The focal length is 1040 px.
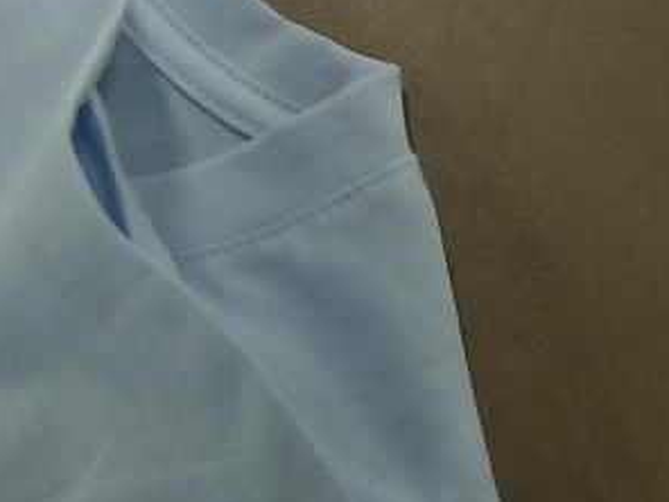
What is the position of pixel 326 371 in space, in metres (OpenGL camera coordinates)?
(-0.001, -0.020, -0.181)

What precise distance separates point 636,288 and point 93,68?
11.2 cm

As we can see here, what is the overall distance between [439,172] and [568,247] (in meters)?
0.027

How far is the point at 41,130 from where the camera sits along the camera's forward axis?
208 millimetres

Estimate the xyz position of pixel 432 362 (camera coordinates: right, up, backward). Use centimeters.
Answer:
(1.7, -1.9, -17.8)

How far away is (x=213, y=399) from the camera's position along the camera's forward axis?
0.602 feet

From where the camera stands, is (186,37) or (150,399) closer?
(150,399)

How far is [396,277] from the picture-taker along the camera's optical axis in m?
0.183

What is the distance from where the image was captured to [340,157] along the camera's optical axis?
19.2 centimetres

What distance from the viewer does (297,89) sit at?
7.94 inches

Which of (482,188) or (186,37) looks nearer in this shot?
(482,188)

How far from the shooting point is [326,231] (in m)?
0.189

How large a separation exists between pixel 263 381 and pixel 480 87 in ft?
0.221

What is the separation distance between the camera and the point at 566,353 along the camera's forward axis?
0.578ft

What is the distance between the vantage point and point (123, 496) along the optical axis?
0.182 metres

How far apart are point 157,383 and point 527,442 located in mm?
64

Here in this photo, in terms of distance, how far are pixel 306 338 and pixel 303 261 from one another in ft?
0.046

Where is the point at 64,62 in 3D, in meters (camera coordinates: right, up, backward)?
(-0.055, 0.038, -0.211)

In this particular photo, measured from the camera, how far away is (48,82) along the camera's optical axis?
211 millimetres

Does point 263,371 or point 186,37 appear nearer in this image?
point 263,371

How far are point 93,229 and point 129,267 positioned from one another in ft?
0.037
